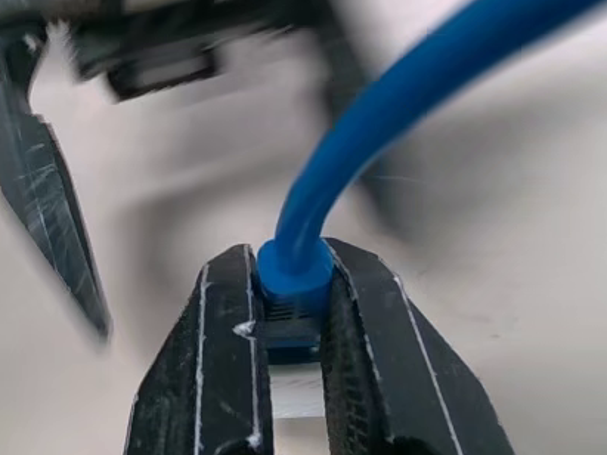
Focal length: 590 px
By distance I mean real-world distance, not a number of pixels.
[request] I'm wondering how far point (223, 200) is from point (541, 406). A rough figure will do. Tell me briefly.
[reply] Between point (541, 406) and point (223, 200), the distance is 10 centimeters.
[request] How much farther into the scene does point (223, 200) lie than point (337, 154)? A rough figure will do. Use a full sentence.
[reply] From the viewpoint, point (223, 200) is farther than point (337, 154) by approximately 11 centimeters.
[request] Estimate the camera's range to point (371, 157). A rough figure will do. Tell me briefly.
[reply] Point (371, 157) is at a depth of 6 centimeters.
[request] distance from camera to point (541, 406)? A rough figure will do. Tell me briefly.
[reply] Judging by eye, point (541, 406) is 14 centimeters from the camera.
[request] So how far away from us is point (598, 0) in this picture? A rough figure will do. Tell me briefly.
[reply] Point (598, 0) is at a depth of 5 centimeters.
[request] I want to know how far point (179, 74) is from the camera. A rough figure will do. Use a full sentence.
[reply] Relative to the camera, point (179, 74) sits at a depth of 16 centimeters.
[request] Depth to point (254, 361), please. A rough figure will do. Tell me briefly.
[reply] Point (254, 361) is at a depth of 7 centimeters.
